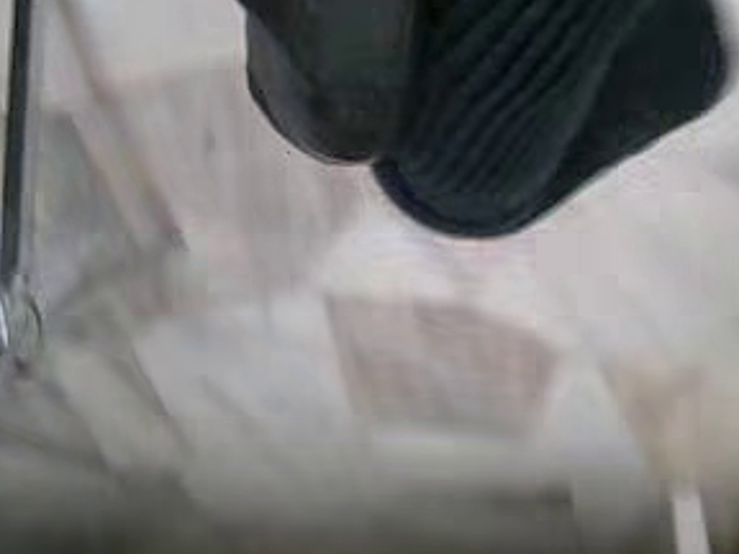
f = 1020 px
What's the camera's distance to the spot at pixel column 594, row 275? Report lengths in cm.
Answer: 112.1 cm
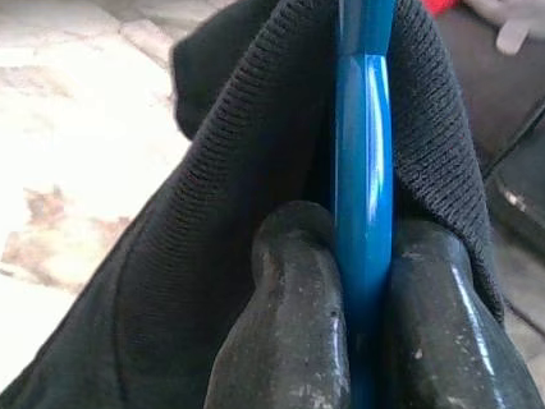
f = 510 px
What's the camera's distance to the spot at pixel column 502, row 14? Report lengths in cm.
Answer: 115.6 cm
